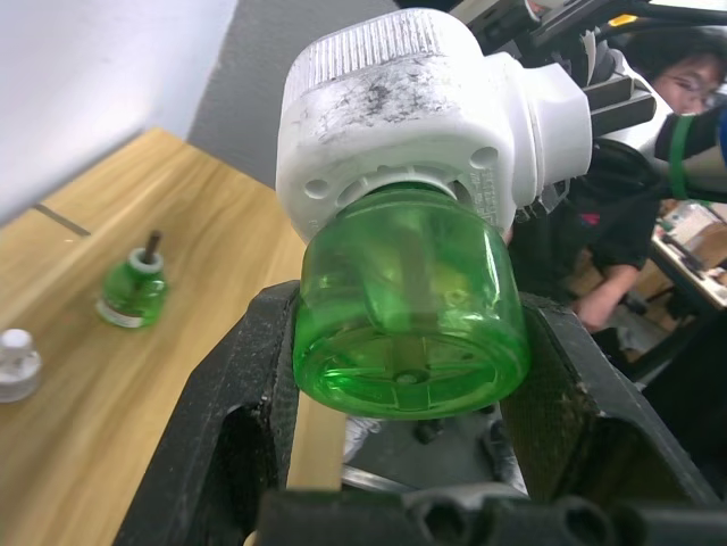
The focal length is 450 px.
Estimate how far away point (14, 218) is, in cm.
32.7
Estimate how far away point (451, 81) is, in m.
0.090
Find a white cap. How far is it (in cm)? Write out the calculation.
Location: (13, 362)
Opposite edges: (21, 329), (21, 399)
Size in pixels = 399 - 329 = 70 px
Real size ≈ 4.0 cm
Distance = focal length × real size / size in pixels = 450 × 4.0 / 70 = 25.7 cm
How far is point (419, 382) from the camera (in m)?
0.085
